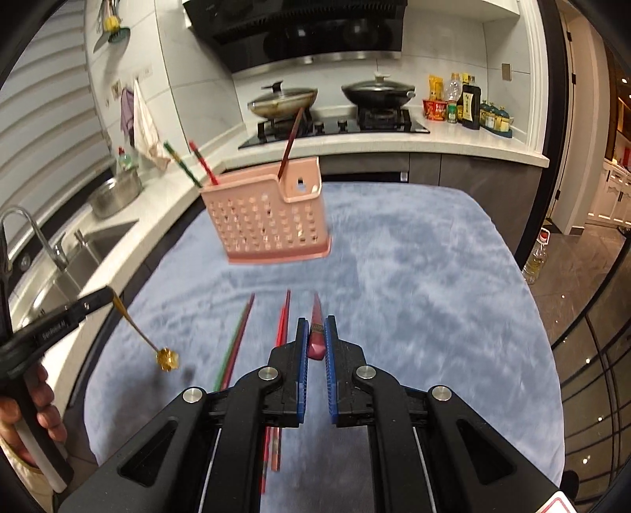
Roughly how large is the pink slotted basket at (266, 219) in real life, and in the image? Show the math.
Actual size ≈ 16.2 cm
Edges: (257, 166), (273, 263)
Size in pixels = √((273 - 257)² + (263 - 166)²) = 98 px
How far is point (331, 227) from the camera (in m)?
0.446
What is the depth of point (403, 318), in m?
0.278
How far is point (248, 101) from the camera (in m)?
1.131
